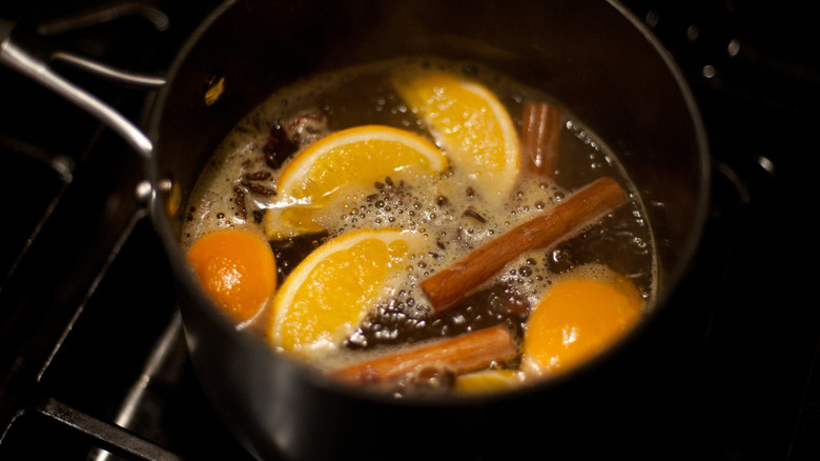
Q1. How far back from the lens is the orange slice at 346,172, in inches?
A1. It's 15.7 inches away.

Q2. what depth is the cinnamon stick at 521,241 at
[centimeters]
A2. Maybe 38.6 centimeters.

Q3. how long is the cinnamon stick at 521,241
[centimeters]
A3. Around 7.4 centimeters, longest side.

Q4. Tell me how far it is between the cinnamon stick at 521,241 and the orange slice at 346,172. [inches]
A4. About 2.6 inches, straight-line.

